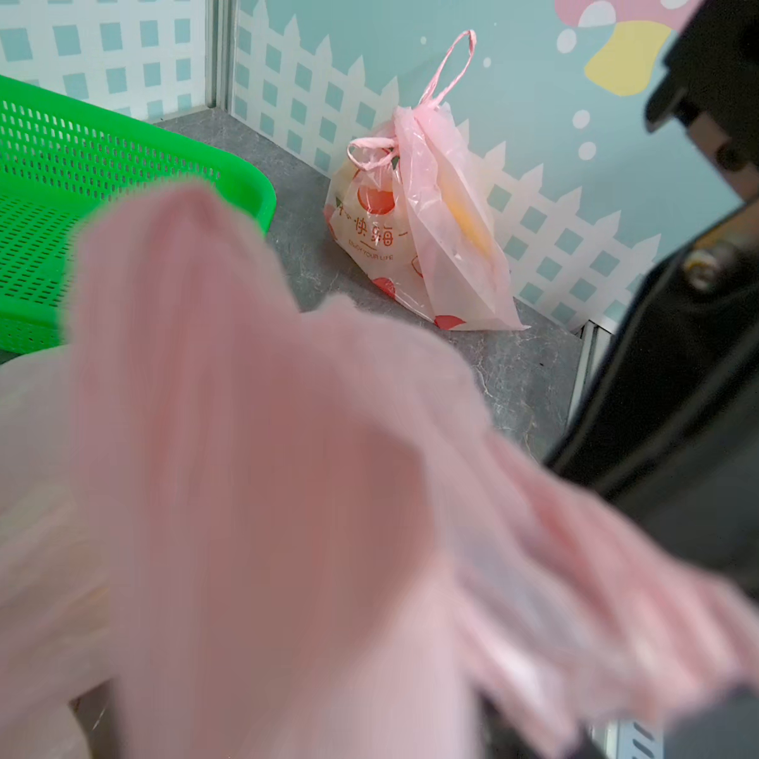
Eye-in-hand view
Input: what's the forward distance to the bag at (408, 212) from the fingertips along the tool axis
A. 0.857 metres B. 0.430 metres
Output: B
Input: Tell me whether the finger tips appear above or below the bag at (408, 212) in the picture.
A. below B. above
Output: A
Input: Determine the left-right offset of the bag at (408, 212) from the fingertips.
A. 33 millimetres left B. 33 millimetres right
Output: B
